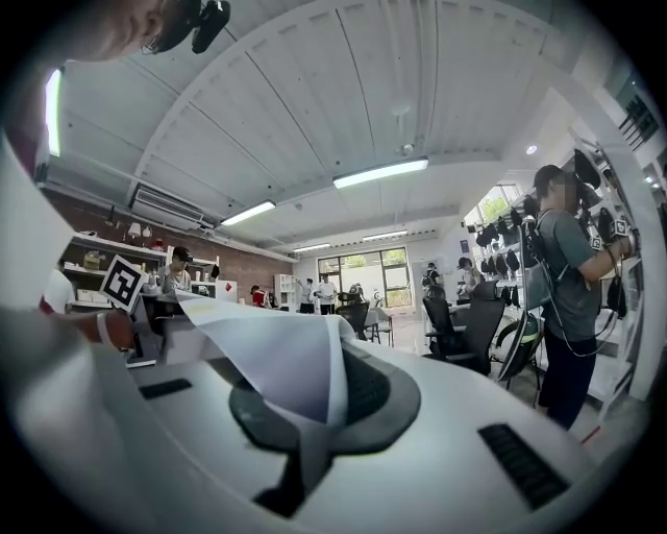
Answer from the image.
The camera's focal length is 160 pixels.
Query: distance camera point (288,210)
[feet]
Result: 10.1 ft
Query: Which is closer to where the photo was taken from, point (439,300) or point (191,251)?
Result: Point (439,300)
Query: Find how much deeper point (413,168) is than point (439,343) in this image. [feet]
Result: 1.0 ft
Query: I'm trying to tell which is farther from the camera, point (449,323) or point (331,219).
Result: Point (331,219)
Query: Find the real distance, not the image one, between point (439,300) and point (288,210). [feet]
Result: 9.8 ft
Query: Point (191,251) to point (449,323), how far? [feet]
Result: 15.5 ft
